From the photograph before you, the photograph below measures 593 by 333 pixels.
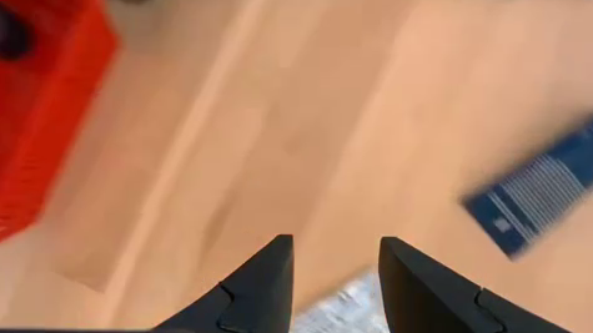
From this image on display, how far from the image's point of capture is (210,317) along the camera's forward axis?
61 millimetres

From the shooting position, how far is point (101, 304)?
236mm

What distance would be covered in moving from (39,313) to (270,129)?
0.577ft

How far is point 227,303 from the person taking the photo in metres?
0.066

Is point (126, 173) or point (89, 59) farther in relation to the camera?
point (126, 173)

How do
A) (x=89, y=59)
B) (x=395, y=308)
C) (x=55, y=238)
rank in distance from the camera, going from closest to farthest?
(x=395, y=308) → (x=89, y=59) → (x=55, y=238)

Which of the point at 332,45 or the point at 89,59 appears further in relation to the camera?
the point at 332,45

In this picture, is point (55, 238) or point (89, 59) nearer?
point (89, 59)

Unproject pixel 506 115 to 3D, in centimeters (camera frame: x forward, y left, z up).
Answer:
(24.1, -12.5, 3.0)

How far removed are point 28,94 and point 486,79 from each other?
27.5 cm

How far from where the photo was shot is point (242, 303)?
0.217 feet

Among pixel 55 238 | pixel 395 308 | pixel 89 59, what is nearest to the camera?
pixel 395 308

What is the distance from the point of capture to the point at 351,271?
236 mm

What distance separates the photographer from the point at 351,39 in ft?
0.802

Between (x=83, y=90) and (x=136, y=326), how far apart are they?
13.9cm

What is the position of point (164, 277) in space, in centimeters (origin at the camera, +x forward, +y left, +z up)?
(23.6, 7.8, -6.6)

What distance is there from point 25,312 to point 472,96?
0.296m

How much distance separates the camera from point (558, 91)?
0.242 m

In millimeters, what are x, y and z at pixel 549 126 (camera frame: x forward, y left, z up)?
(241, -152, 24)

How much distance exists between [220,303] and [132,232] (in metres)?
0.192

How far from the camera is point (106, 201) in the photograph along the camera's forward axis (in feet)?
0.785

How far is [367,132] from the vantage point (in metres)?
0.241

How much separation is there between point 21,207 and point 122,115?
0.241ft
